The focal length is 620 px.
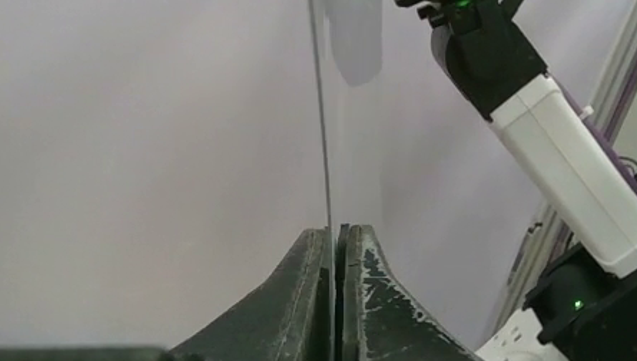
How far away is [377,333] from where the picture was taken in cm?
8.5

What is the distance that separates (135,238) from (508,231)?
47.9cm

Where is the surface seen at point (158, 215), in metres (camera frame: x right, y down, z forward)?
(-0.188, 0.040, 0.755)

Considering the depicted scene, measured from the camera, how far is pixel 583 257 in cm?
50.4

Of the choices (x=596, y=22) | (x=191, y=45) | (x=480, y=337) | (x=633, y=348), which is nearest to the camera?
(x=633, y=348)

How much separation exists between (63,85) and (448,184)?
466 millimetres

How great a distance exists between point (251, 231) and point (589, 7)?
50.7cm

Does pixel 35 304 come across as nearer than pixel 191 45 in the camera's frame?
No

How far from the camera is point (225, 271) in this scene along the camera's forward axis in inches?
31.22

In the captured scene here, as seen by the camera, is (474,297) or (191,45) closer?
(191,45)

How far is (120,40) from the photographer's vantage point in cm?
67.5

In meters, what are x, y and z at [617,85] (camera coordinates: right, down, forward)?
(0.385, -0.122, 0.751)

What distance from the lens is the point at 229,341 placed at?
3.25 inches

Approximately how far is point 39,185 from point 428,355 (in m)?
0.73

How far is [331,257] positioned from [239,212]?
0.65 metres

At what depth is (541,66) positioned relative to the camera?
413mm

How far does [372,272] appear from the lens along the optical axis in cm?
11.2

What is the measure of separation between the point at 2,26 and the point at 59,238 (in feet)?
0.81

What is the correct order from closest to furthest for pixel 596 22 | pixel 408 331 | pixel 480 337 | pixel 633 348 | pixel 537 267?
pixel 408 331
pixel 633 348
pixel 596 22
pixel 537 267
pixel 480 337

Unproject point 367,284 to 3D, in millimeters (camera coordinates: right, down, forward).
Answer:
(8, 17, 105)

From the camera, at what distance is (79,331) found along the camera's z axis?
0.80 m

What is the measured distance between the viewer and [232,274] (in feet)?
2.61

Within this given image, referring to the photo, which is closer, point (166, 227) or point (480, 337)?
point (166, 227)
